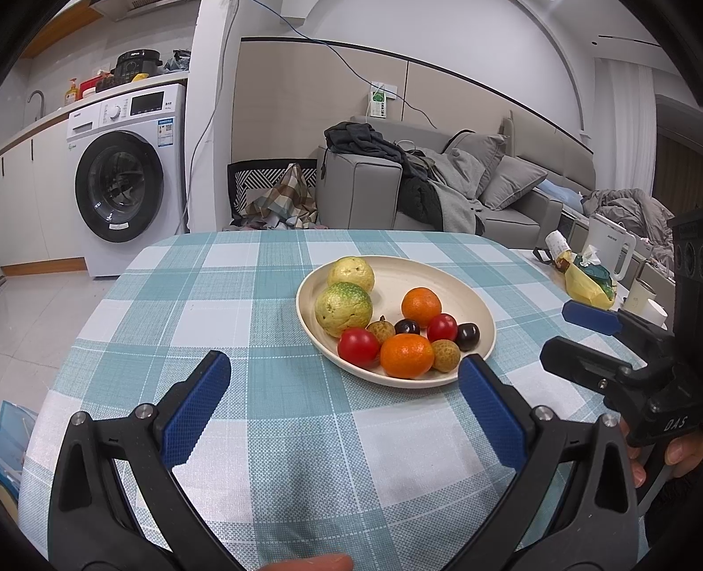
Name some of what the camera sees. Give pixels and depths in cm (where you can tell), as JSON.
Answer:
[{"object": "yellow bag", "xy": [588, 287]}, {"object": "kettle", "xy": [610, 251]}, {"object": "teal checked table", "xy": [262, 307], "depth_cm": 27.0}, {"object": "grey sofa", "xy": [359, 191], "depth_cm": 90.8}, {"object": "cream plate", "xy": [444, 280], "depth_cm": 31.7}]

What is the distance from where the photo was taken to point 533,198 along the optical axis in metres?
1.346

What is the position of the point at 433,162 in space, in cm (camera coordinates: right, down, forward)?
(39.4, -57.7, 115.8)

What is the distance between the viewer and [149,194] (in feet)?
2.611

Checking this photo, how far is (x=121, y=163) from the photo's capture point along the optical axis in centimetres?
82.7

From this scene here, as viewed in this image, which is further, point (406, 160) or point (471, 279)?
point (406, 160)

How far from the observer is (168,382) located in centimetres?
16.9

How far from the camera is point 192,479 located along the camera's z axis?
0.113 metres

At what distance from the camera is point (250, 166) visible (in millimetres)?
1365

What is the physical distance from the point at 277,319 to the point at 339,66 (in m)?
1.628

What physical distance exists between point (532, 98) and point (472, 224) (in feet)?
6.166

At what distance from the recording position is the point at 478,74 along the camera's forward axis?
141.7 cm

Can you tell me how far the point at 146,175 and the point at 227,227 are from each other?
56.9 cm

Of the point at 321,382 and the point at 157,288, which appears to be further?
the point at 157,288

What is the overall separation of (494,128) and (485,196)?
2.967 feet

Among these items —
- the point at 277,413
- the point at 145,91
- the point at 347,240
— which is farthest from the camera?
the point at 145,91

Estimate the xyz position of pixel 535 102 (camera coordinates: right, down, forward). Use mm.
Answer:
(1696, -1634, 1621)

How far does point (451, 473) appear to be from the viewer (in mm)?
139
